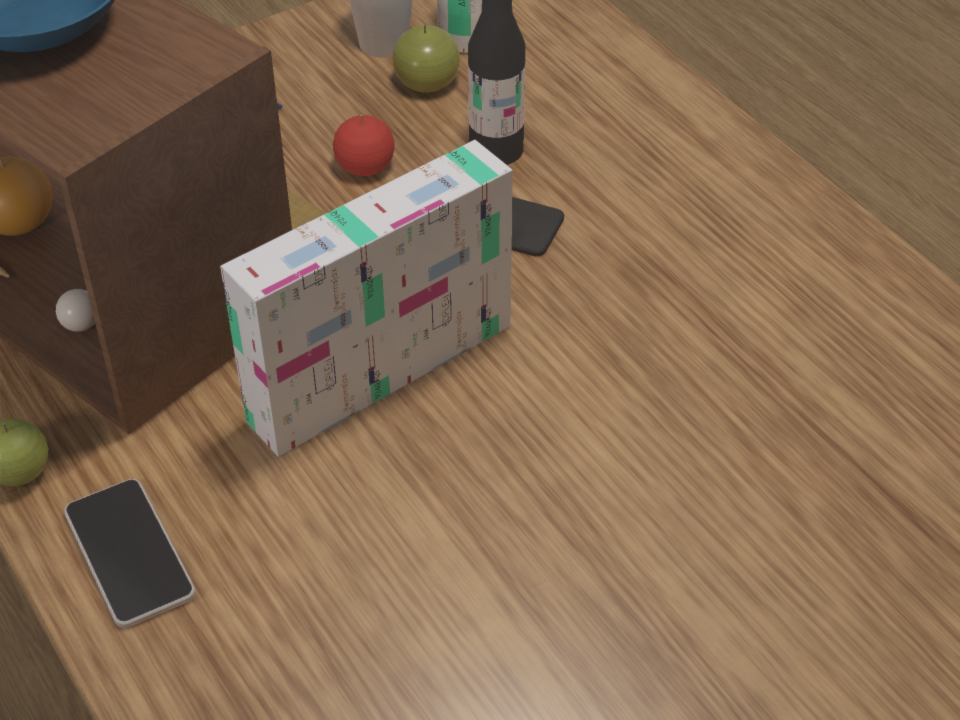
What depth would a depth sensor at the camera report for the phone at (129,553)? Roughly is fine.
It's about 1.4 m away.
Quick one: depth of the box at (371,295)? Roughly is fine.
Its depth is about 1.4 m.
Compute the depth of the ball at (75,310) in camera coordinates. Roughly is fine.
1.5 m from the camera.
